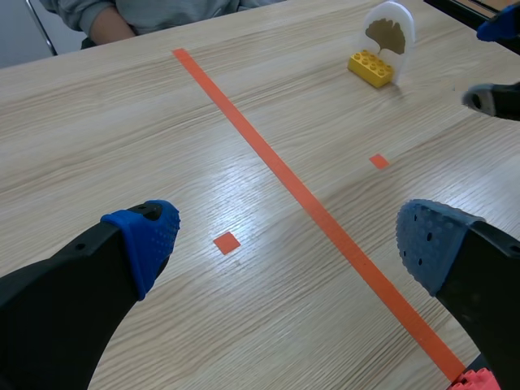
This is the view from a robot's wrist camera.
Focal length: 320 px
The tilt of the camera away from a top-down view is 35°.
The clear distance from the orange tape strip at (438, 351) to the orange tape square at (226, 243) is 8cm.
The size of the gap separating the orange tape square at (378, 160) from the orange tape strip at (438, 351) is 10cm.
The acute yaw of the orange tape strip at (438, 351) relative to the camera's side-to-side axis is 56°.
